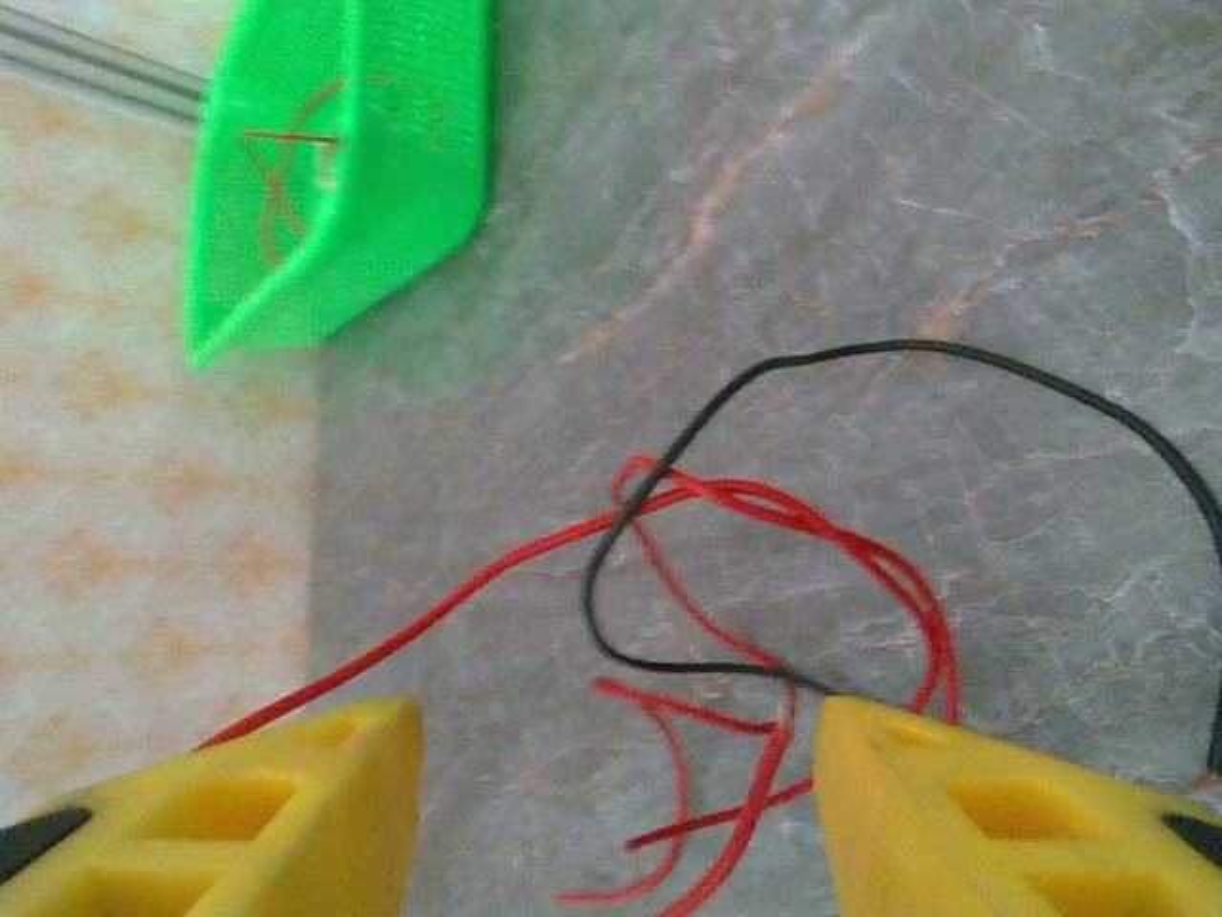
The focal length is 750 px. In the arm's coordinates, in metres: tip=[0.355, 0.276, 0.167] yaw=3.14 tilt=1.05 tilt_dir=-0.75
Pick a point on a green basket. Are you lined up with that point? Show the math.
Green basket: pixel (340, 176)
Where the gripper would land if it went straight down: (1086, 660)
Offset right in the image ≈ -0.250 m
Offset up in the image ≈ 0.205 m
Image right, in the arm's axes = (cos(yaw), sin(yaw)) = (cos(3.14), sin(3.14)) = (-1.000, 0.002)
Image up, in the arm's axes = (-sin(yaw), cos(yaw)) = (-0.002, -1.000)
Move = offset right × image right + offset up × image up = -0.250 × (-1.000, 0.002) + 0.205 × (-0.002, -1.000) = (0.250, -0.205) m
New position = tip + move = (0.355, 0.276) + (0.250, -0.205) = (0.605, 0.071) m
Length of the move = √(0.250² + (-0.205)²) = 0.323 m
Lined up (within 0.02 m)? 0.323 ≥ 0.02, so no
